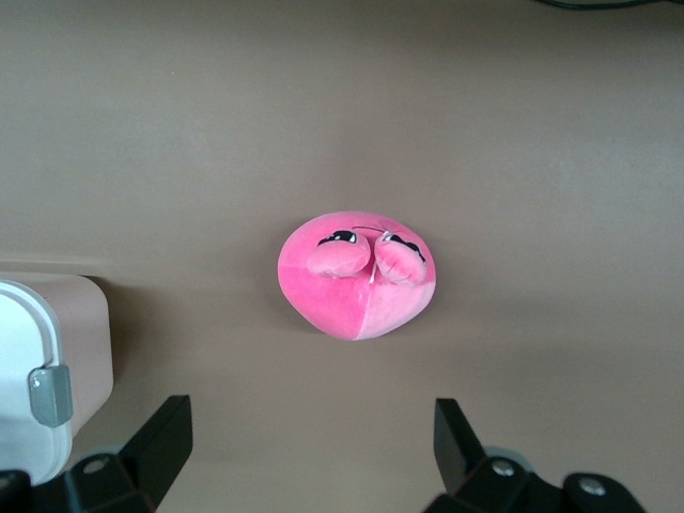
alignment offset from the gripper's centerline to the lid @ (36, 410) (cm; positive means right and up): -31, -13
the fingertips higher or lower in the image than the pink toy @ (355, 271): lower
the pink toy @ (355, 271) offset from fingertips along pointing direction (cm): 21
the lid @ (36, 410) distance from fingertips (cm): 42
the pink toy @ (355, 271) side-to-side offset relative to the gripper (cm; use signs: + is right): 2
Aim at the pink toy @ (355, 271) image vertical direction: up
